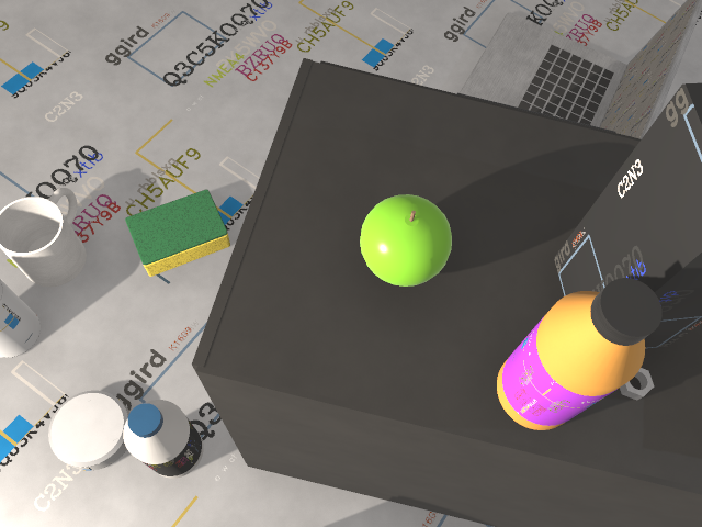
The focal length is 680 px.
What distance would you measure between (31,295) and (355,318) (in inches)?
22.60

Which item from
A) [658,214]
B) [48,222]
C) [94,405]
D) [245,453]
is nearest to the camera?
[658,214]

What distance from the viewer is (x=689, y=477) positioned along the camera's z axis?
42.8cm

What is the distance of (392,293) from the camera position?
0.472m

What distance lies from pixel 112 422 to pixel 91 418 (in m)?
0.023

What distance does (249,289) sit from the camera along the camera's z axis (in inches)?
18.45

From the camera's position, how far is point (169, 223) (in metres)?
0.880

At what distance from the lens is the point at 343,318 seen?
0.463 metres

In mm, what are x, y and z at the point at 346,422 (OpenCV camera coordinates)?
(-3, 111, 473)

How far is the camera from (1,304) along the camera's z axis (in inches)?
29.45

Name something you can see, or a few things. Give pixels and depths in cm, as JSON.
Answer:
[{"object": "bottle", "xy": [162, 438], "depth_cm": 66.9}, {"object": "sponge", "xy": [178, 232], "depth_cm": 87.5}, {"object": "can", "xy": [89, 430], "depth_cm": 77.1}]

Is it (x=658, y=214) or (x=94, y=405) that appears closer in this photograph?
(x=658, y=214)

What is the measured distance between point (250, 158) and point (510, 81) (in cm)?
42.3

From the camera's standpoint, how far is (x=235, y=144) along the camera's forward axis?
38.79 inches

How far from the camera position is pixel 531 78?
1.055 metres

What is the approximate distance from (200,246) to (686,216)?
660 millimetres

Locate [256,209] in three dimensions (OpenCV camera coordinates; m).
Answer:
(-0.068, -0.039, 0.495)
